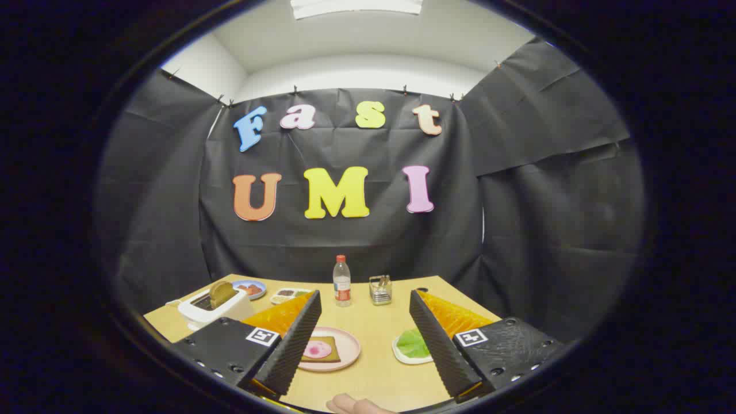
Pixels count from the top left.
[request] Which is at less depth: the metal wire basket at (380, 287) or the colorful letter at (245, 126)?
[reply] The metal wire basket.
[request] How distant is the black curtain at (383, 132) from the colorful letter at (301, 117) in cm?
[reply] Approx. 55.2 cm.
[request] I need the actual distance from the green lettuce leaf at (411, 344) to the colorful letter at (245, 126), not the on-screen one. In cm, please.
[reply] Approx. 155.6 cm.
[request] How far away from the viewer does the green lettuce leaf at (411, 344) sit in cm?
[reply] Approx. 35.0 cm.
